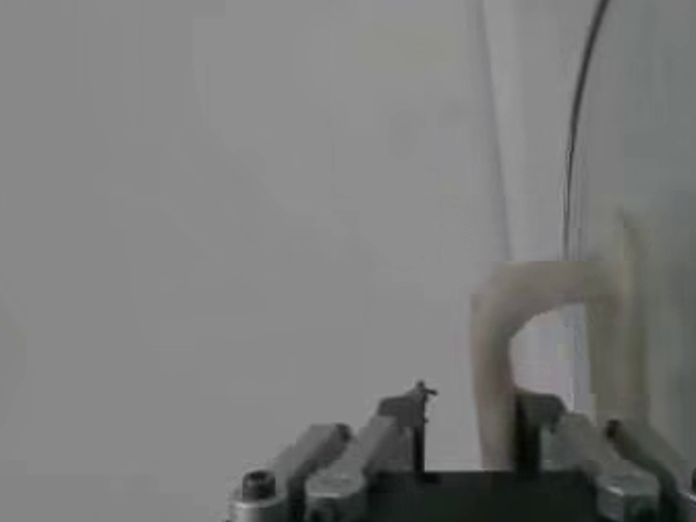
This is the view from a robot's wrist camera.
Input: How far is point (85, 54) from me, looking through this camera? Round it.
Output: It's about 49 cm away.
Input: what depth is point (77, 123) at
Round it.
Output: About 48 cm.
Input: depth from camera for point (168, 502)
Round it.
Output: It's roughly 48 cm from the lens.
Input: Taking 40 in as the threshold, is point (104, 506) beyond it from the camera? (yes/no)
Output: No
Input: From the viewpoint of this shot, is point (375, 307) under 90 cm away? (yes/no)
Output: Yes
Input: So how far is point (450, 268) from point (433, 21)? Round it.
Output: ~18 cm
